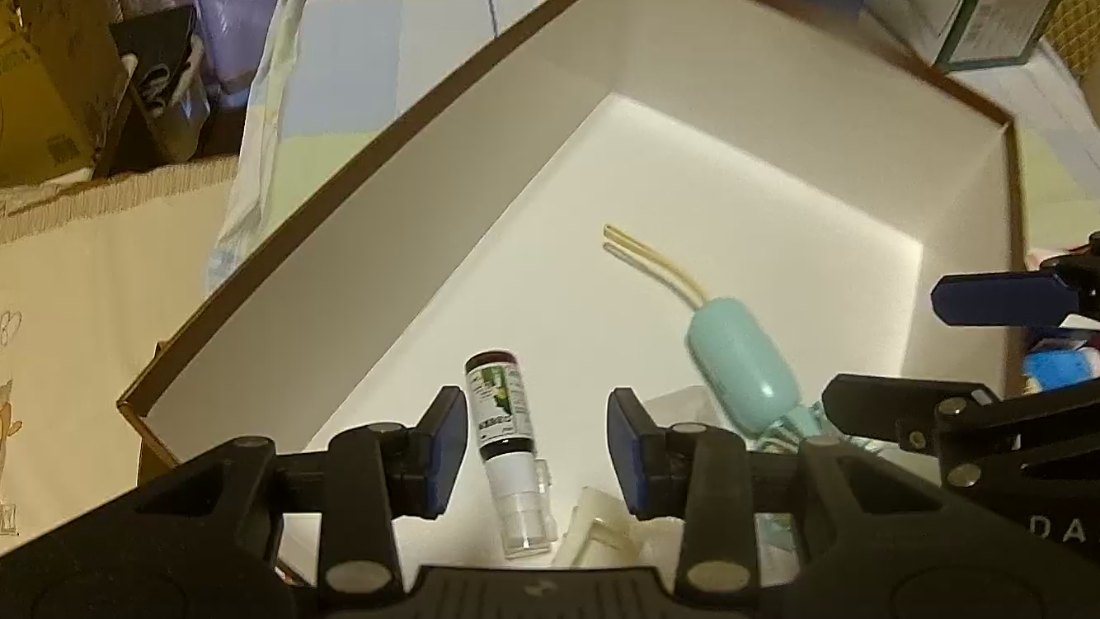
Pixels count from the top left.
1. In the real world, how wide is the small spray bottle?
0.023 m
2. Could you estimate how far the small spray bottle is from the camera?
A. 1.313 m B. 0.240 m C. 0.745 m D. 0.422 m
B. 0.240 m
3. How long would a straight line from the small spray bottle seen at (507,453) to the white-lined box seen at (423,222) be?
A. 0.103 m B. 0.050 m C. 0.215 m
A. 0.103 m
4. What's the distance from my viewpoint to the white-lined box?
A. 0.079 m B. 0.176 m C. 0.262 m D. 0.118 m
C. 0.262 m
